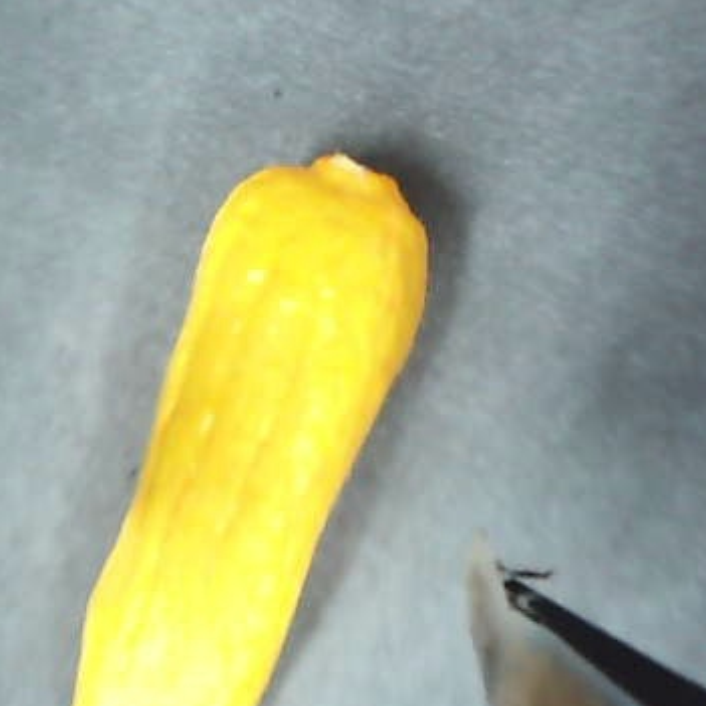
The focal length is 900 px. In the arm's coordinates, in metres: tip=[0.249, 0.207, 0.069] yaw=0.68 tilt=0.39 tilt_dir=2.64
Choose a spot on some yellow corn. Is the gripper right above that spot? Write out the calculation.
Yellow corn: pixel (306, 304)
Going straight down, the gripper lands at: (248, 561)
Gap right in the picture ~ 0.010 m
Gap up in the picture ~ 0.044 m
Picture right, in the arm's axes = (cos(yaw), sin(yaw)) = (cos(0.68), sin(0.68)) = (0.778, 0.629)
Picture up, in the arm's axes = (-sin(yaw), cos(yaw)) = (-0.629, 0.778)
Move = gap right * picture right + gap up * picture up = 0.010 * (0.778, 0.629) + 0.044 * (-0.629, 0.778) = (-0.020, 0.041) m
Goal = tip + move = (0.249, 0.207) + (-0.020, 0.041) = (0.229, 0.248) m
Distance to move = sqrt((-0.020)**2 + 0.041**2) = 0.046 m
Lined up (within 0.02 m)? 0.046 >= 0.02, so no
